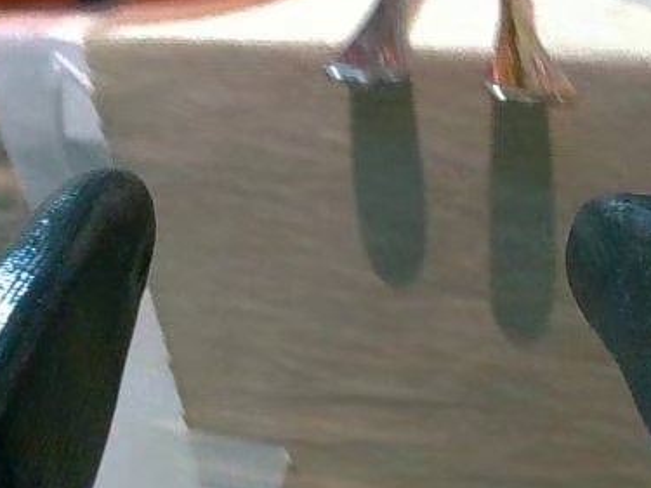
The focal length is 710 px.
Q1. Estimate depth: point (629, 209).
A. 90 millimetres
B. 16 millimetres
C. 51 millimetres
D. 29 millimetres
A1. A.

Q2. Estimate the distance between the camera and point (134, 129).
A. 226 millimetres
B. 117 millimetres
C. 61 millimetres
A2. A.

Q3. how far away is point (608, 276) from point (502, 429)
A. 187 millimetres
B. 124 millimetres
C. 82 millimetres
D. 283 millimetres
A3. A.

Q4. Which is closer: point (405, 268), point (608, 276)?
A. point (405, 268)
B. point (608, 276)
A4. B.

Q5. Please tell me the depth of point (151, 28) as seen from the camera.
A. 218 millimetres
B. 467 millimetres
A5. A.

Q6. How far into the scene is point (502, 429), counting from the camera?
A. 80 millimetres
B. 147 millimetres
C. 268 millimetres
A6. C.

Q7. Find the distance between point (275, 82) and the camera.
A. 402 millimetres
B. 206 millimetres
C. 106 millimetres
A7. B.

Q8. Not the pixel distance, the real one: how far is point (275, 82) from point (134, 129)?
A. 53 millimetres
B. 36 millimetres
C. 77 millimetres
D. 111 millimetres
A8. A.

